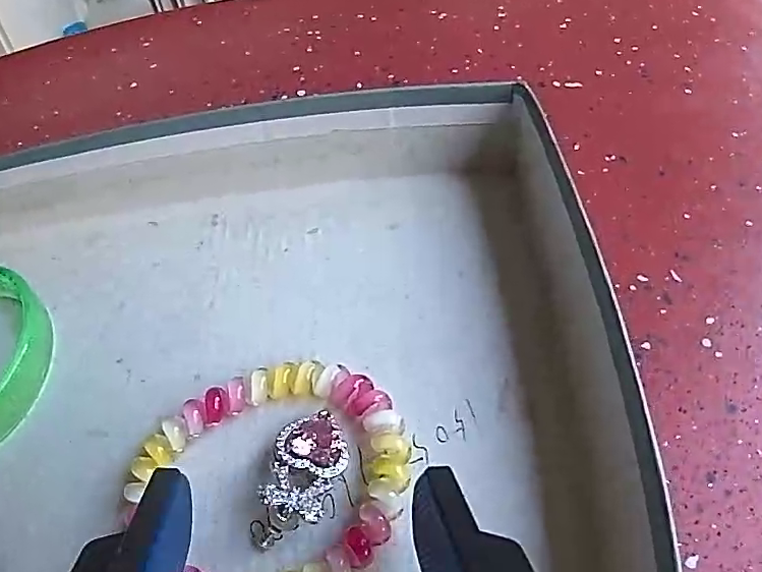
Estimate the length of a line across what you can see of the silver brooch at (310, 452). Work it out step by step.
True size ≈ 3.1 cm
Edges: (285, 531), (325, 410)
Size in the image = √((325 − 285)² + (531 − 410)²) = 127 px
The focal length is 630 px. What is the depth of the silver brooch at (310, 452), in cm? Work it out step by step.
Distance = focal length × true size / size in the image = 630 × 3.1 / 127 = 15.4 cm
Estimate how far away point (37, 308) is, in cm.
18.8
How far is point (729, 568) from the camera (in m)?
0.12
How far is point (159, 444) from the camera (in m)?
0.16
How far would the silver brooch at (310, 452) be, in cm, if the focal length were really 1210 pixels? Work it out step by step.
Distance = focal length × true size / size in the image = 1210 × 3.1 / 127 = 29.5 cm
